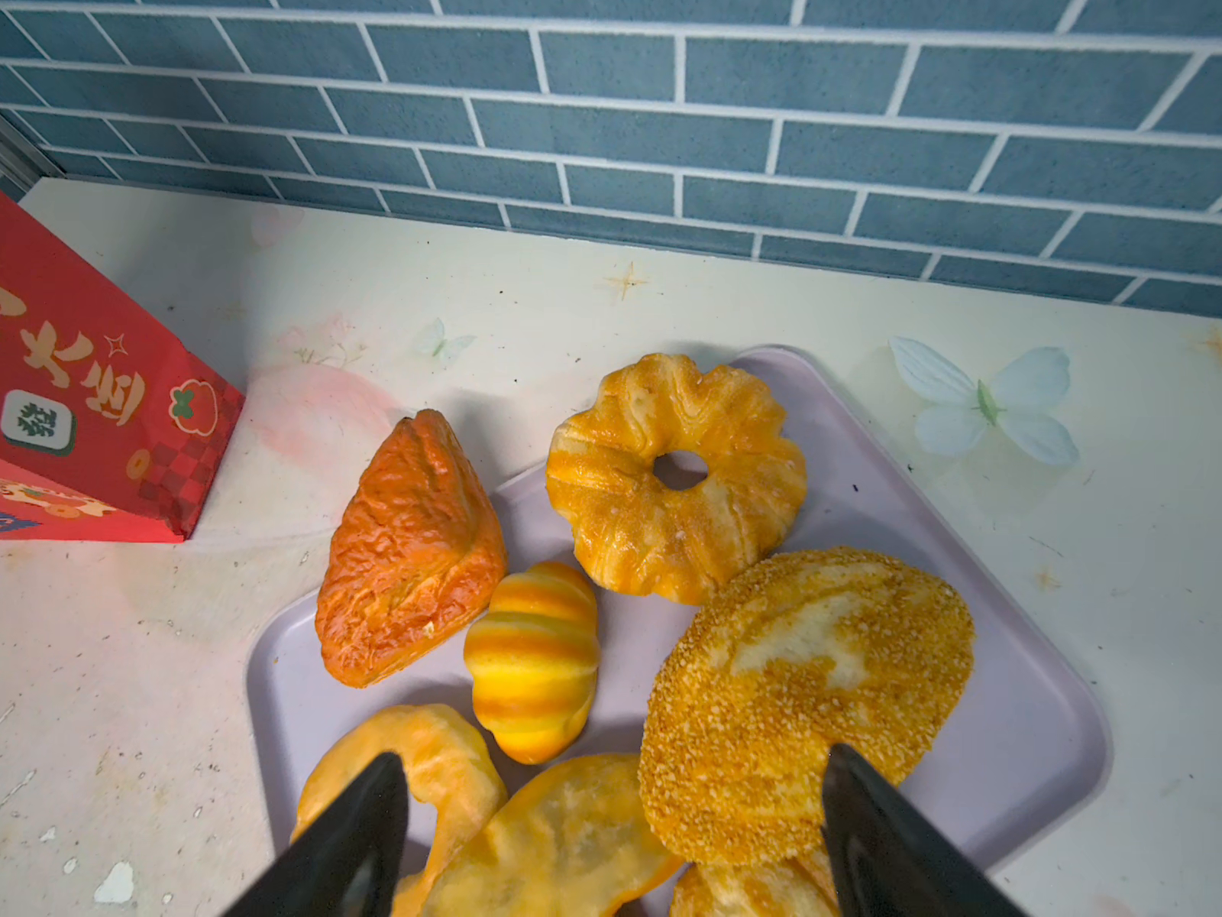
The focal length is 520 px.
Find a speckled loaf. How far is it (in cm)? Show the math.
Position in the image: (803, 699)
Edges: (694, 861), (895, 559)
Apparent size = sqrt((895 - 694)**2 + (861 - 559)**2) = 363 px
Real size ~ 14.7 cm
Depth = focal length * real size / apparent size = 520 * 14.7 / 363 = 21.1 cm
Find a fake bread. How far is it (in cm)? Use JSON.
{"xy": [535, 659], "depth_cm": 24.3}
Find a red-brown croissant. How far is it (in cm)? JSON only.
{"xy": [408, 555], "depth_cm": 26.7}
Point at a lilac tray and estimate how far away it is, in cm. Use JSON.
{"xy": [1010, 754], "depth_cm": 24.7}
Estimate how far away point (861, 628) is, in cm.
20.8
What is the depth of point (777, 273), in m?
0.382
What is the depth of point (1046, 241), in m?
0.339
